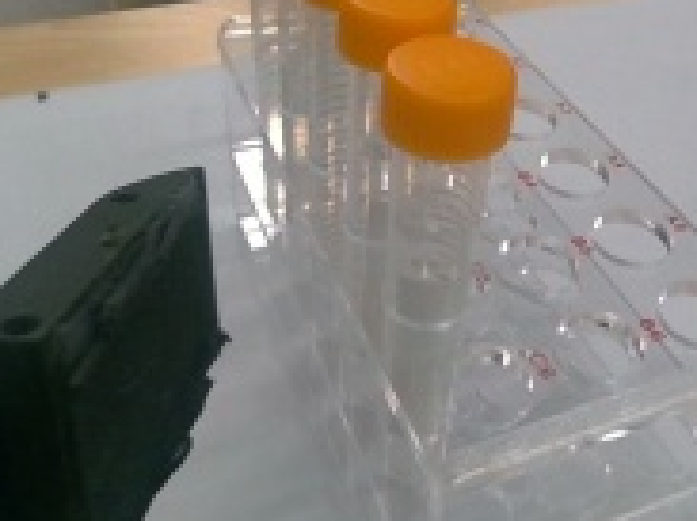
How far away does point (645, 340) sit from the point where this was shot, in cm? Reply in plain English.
The distance between the lens and point (645, 340) is 15cm.
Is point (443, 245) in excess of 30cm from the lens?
No.
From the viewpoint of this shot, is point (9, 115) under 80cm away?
Yes.
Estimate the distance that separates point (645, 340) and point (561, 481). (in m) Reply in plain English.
The actual distance between point (645, 340) and point (561, 481) is close to 0.04m.
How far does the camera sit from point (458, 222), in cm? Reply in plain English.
Point (458, 222) appears at a camera distance of 14cm.
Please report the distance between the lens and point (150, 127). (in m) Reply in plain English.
The range from the camera to point (150, 127) is 0.32m.
